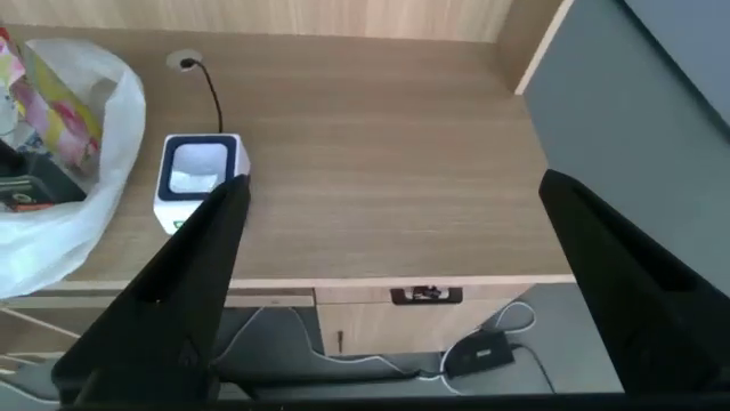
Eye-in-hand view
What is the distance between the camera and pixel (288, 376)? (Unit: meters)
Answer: approximately 1.038 m
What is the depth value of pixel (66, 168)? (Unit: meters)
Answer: approximately 0.477 m
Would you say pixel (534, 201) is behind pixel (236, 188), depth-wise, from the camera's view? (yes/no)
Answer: yes
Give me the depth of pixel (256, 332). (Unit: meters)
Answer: approximately 1.067 m
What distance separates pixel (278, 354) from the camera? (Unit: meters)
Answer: approximately 1.054 m
